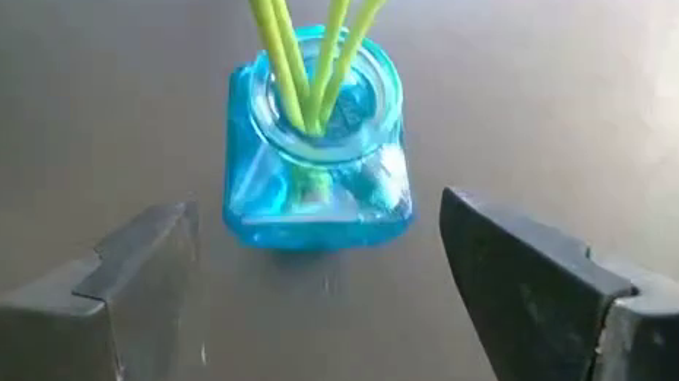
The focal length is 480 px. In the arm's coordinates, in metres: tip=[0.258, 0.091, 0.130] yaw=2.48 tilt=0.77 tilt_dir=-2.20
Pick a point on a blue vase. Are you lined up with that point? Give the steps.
Blue vase: at (317, 148)
Spot straight below the gripper: (318, 277)
Error right in the picture ≈ -0.003 m
Error up in the picture ≈ 0.024 m
Picture right, in the arm's axes = (cos(yaw), sin(yaw)) = (cos(2.48), sin(2.48)) = (-0.789, 0.614)
Picture up, in the arm's axes = (-sin(yaw), cos(yaw)) = (-0.614, -0.789)
Move = error right × picture right + error up × picture up = -0.003 × (-0.789, 0.614) + 0.024 × (-0.614, -0.789) = (-0.012, -0.021) m
Target = tip + move = (0.258, 0.091) + (-0.012, -0.021) = (0.246, 0.070) m
Length of the move = √((-0.012)² + (-0.021)²) = 0.024 m
Lined up (within 0.02 m)? 0.024 ≥ 0.02, so no
